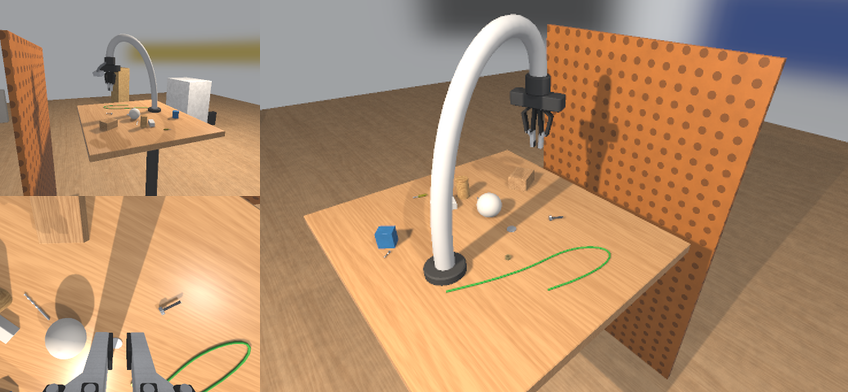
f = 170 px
From where the camera stands, is point [70, 343] or the block at [58, 208] closer?
Answer:
The block at [58, 208]
Please give distance of point [78, 331] from the box at [1, 328].
Answer:
Around 14.3 centimeters
From where this photo was taken, how far away is the box at [1, 328]?
Answer:
Around 28.1 centimeters
